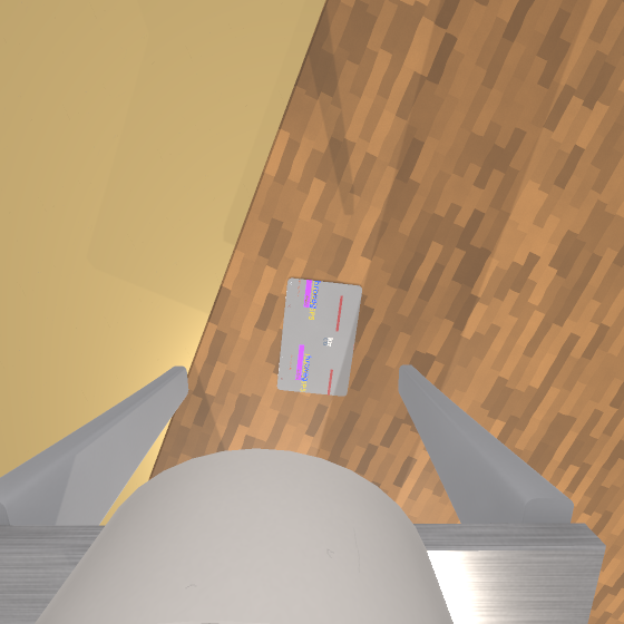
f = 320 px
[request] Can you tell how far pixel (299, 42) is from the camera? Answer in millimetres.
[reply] 791 mm
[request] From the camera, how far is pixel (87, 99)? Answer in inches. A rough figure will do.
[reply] 32 in
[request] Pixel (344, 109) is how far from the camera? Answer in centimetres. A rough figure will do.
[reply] 21 cm
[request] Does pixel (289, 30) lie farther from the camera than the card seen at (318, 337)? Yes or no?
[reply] Yes
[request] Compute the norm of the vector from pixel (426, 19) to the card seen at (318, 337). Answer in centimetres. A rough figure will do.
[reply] 21 cm
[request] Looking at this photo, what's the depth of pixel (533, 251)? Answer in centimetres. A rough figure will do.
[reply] 23 cm
